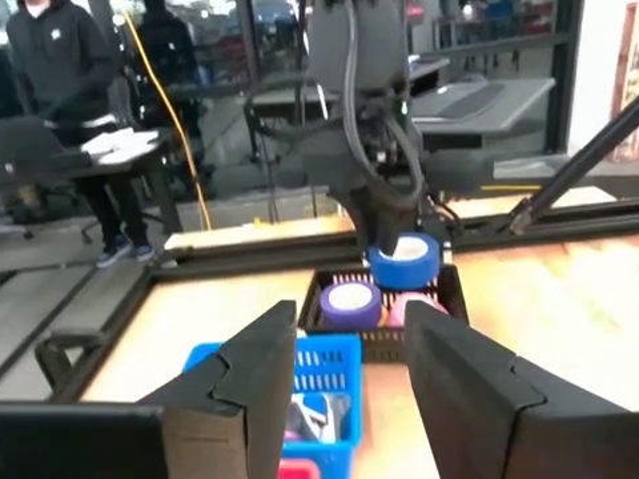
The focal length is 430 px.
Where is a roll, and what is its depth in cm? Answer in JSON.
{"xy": [406, 270], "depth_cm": 39.2}
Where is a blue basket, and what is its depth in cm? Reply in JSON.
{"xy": [326, 361], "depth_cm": 38.2}
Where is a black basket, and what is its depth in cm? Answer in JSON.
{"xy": [382, 339], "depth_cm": 40.2}
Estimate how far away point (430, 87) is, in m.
1.391
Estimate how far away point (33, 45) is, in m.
2.111
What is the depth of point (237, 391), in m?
0.061
